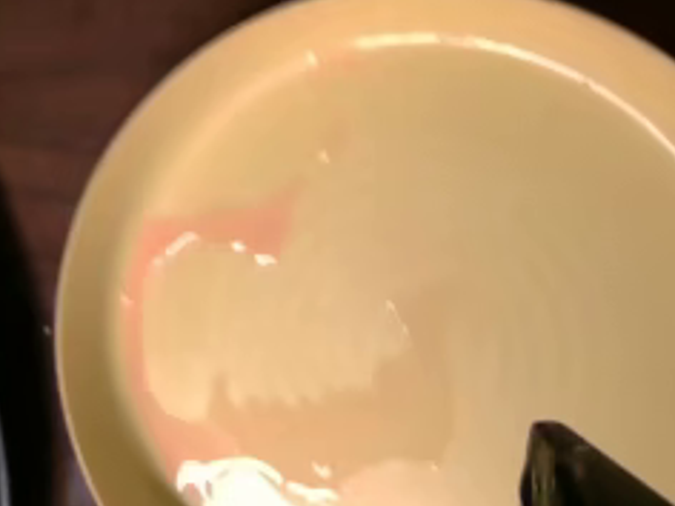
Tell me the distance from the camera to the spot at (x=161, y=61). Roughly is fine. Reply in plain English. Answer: I'd estimate 25cm.
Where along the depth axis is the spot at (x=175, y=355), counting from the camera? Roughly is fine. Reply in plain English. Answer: I'd say 26cm.
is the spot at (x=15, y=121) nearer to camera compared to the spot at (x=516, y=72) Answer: No.
